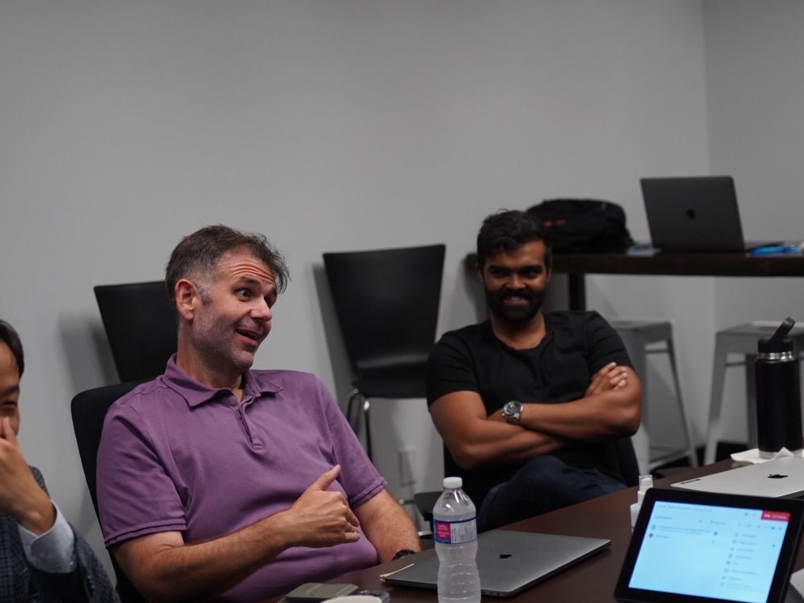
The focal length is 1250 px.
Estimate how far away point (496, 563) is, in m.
1.887
